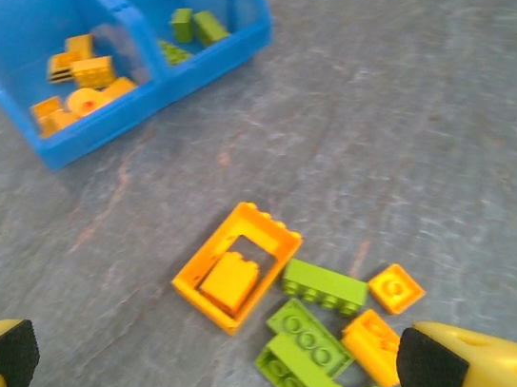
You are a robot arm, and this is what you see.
1. Would a 9 centimetres slot accommodate the small orange brick widthwise?
Yes
2. Give me the depth of the small orange brick. Reply in plain English.
Along the camera's viewing axis, the small orange brick is 30.7 centimetres out.
